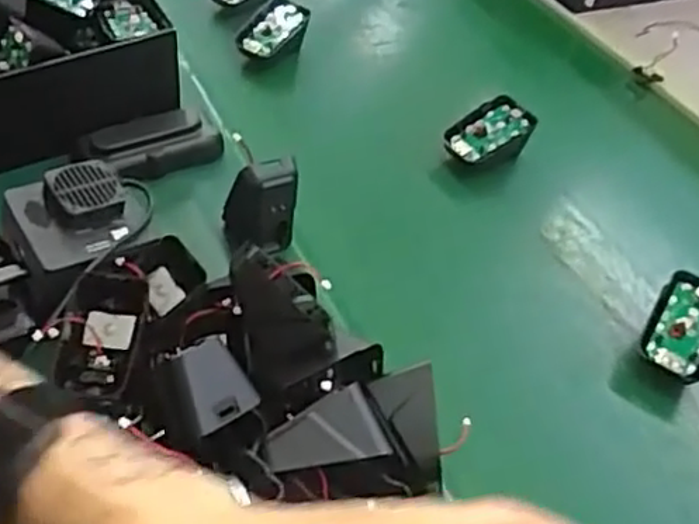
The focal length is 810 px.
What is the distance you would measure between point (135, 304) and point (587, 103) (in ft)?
1.857

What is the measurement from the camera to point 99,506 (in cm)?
28.3

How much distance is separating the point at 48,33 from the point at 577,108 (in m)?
0.538

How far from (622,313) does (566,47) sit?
1.245ft

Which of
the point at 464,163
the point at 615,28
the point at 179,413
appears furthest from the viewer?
the point at 615,28

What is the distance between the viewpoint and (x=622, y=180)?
80.4 cm

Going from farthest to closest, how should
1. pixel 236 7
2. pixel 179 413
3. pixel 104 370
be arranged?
pixel 236 7 → pixel 104 370 → pixel 179 413

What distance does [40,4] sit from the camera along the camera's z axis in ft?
1.883

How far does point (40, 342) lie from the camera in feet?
1.435

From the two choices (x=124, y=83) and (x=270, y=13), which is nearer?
(x=124, y=83)

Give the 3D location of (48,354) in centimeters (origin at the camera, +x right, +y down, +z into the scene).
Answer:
(-16.7, 5.1, 44.1)

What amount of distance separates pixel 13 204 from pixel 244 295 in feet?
0.523

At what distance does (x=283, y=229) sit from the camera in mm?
549

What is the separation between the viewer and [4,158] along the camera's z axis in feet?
1.846

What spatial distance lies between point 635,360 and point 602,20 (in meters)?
0.447

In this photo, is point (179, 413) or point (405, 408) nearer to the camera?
point (179, 413)

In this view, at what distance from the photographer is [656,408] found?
1.786 feet

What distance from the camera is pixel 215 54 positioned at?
73.2 cm

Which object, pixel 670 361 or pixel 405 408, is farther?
pixel 670 361

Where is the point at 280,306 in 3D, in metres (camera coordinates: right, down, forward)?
(-0.039, 0.024, 0.452)

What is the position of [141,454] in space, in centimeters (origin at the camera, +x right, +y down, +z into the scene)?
(-8.0, 7.3, 31.1)

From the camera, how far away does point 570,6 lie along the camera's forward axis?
0.862m

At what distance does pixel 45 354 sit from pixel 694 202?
0.571 metres
